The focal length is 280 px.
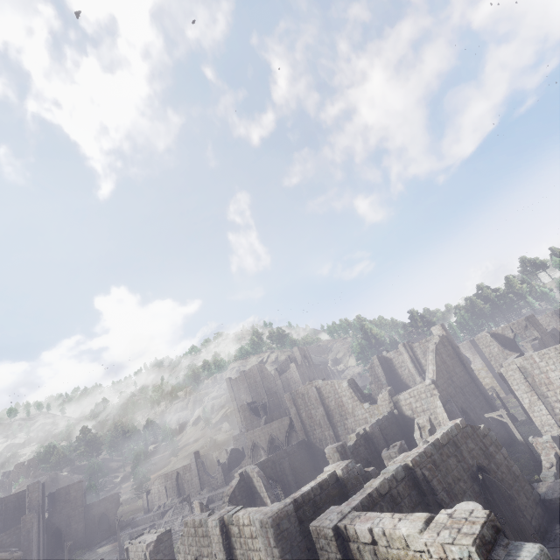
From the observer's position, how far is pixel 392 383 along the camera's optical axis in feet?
124

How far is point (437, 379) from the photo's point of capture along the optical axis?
26625 millimetres

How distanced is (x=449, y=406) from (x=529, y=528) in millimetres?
12773

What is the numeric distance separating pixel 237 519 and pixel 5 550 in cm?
4239

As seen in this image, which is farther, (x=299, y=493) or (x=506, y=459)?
(x=506, y=459)

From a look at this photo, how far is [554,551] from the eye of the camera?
1290cm

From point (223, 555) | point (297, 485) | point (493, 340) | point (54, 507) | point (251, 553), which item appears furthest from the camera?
point (54, 507)

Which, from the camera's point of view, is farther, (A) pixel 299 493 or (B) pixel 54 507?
(B) pixel 54 507

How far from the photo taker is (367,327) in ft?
249

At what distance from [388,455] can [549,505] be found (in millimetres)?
8227

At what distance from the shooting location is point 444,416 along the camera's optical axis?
79.4ft

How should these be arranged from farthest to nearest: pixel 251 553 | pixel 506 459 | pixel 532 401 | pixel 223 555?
1. pixel 532 401
2. pixel 506 459
3. pixel 223 555
4. pixel 251 553

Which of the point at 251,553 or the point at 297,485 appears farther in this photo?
the point at 297,485

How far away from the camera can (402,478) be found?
1160cm

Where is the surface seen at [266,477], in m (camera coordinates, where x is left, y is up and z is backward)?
(1.52, -22.12, -31.39)

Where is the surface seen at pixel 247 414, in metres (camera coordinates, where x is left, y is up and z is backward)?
(6.72, -27.49, -57.31)

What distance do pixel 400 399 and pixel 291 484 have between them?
52.9 ft

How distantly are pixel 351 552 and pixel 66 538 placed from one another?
68033mm

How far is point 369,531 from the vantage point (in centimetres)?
809

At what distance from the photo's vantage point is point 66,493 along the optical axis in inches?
2063

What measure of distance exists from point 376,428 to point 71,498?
201ft

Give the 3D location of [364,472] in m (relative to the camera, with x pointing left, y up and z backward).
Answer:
(-4.75, -10.86, -15.76)

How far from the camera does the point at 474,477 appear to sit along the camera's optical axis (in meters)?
13.7
